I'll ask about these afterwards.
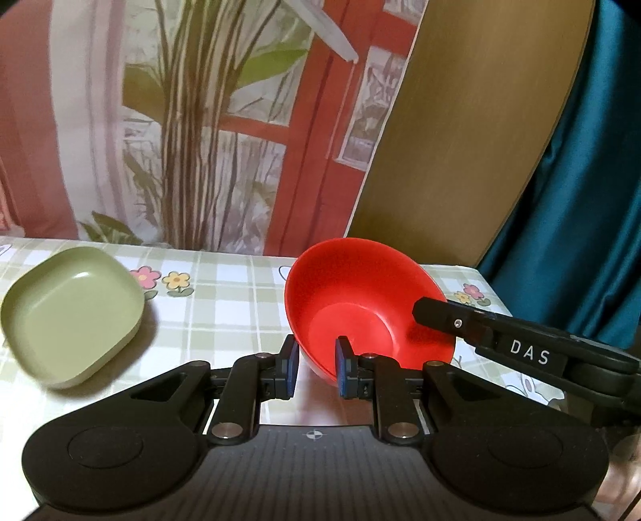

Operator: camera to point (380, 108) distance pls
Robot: 12.0 inches
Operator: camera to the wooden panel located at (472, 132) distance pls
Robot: 14.6 inches
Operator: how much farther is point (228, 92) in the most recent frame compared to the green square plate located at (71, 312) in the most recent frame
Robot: 1.7 inches
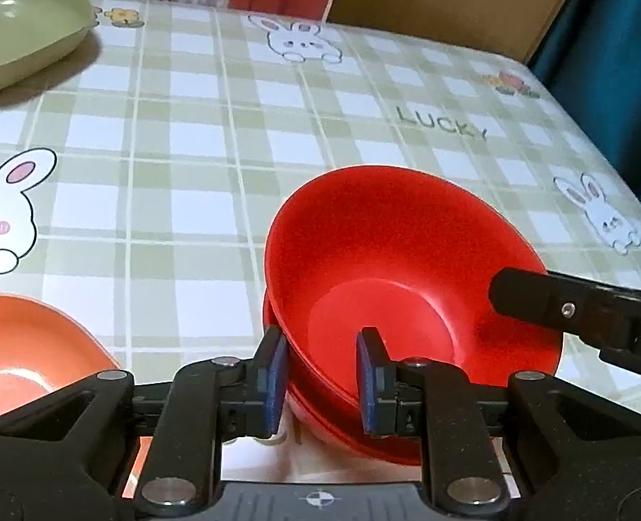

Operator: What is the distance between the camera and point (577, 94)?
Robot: 23.8 inches
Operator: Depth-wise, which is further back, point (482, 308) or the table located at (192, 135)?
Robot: the table located at (192, 135)
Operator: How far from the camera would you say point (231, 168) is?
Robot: 12.5 inches
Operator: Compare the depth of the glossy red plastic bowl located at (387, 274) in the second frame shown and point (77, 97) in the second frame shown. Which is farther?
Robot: point (77, 97) in the second frame shown
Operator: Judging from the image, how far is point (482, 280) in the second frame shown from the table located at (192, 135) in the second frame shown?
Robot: 8.2 inches
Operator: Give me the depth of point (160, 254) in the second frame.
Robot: 10.3 inches
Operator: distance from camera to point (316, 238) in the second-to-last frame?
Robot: 16.3 inches
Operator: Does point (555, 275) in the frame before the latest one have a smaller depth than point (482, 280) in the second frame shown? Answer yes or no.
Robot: no
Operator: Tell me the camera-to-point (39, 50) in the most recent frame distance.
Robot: 11.0 inches
